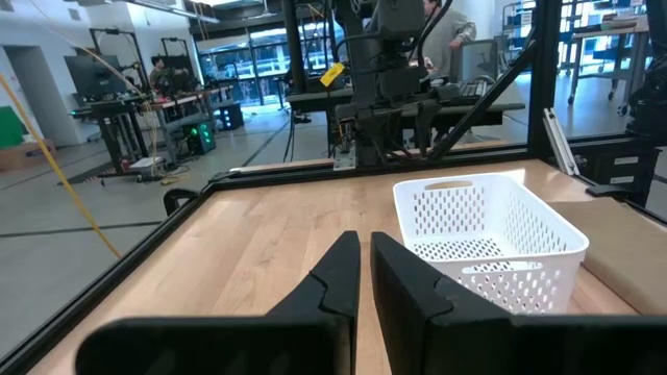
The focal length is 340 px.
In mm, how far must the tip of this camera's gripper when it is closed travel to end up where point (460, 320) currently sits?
55

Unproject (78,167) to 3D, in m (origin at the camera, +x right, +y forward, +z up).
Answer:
(-3.148, 4.078, 0.290)

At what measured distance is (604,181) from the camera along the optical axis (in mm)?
737

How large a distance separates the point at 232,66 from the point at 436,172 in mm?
4539

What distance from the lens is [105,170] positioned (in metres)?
3.894

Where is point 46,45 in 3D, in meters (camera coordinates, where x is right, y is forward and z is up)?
(-3.752, 4.321, 1.885)

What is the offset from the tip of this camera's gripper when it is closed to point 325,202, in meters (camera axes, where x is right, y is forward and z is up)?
(-0.030, 0.535, -0.003)

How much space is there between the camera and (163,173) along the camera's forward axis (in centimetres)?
368.8

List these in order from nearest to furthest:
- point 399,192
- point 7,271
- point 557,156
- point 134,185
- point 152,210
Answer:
point 399,192 < point 557,156 < point 7,271 < point 152,210 < point 134,185

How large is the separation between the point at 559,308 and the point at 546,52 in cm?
57.1

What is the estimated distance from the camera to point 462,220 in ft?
1.463

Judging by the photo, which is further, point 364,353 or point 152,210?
point 152,210

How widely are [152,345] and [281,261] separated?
17.53 inches

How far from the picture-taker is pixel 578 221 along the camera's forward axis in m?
0.434

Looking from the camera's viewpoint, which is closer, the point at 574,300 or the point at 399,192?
the point at 574,300

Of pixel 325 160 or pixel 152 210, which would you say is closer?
pixel 325 160

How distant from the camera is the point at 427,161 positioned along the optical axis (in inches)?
29.52

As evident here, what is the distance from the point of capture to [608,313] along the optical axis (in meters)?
0.309

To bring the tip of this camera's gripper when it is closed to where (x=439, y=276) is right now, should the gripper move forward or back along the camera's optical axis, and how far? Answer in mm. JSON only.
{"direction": "back", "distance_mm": 36}

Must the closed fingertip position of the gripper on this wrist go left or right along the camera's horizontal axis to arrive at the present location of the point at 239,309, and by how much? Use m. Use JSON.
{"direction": "left", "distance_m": 0.121}

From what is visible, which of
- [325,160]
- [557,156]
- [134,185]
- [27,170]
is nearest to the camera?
[557,156]

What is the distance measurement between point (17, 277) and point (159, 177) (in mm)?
1664

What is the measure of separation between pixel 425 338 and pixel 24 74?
20.145 feet

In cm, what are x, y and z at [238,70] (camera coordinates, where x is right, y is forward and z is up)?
(-135.0, 462.5, 166.0)

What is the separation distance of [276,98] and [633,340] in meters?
4.953

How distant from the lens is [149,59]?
4.456 m

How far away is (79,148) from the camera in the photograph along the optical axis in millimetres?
4940
